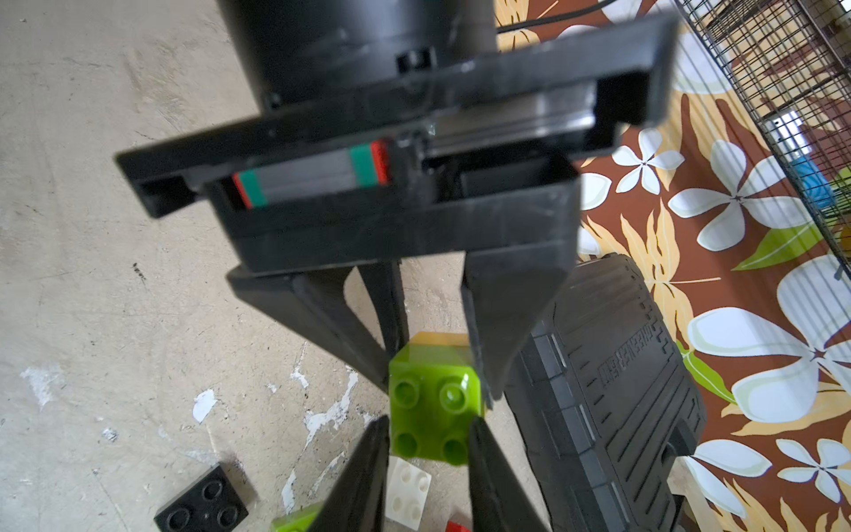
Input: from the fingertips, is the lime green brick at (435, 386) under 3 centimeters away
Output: Yep.
